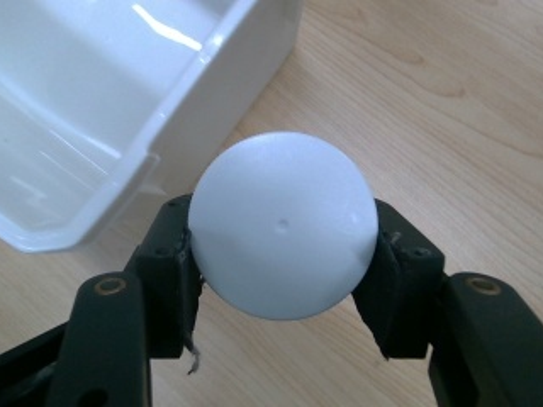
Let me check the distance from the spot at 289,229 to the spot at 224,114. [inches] 5.2in.
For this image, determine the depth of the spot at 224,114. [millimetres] 199mm.
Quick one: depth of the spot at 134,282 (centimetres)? 7.1cm.
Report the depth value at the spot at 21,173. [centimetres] 24.4cm.
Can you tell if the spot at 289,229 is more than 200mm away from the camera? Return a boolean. False
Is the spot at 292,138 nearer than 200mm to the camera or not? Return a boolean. True
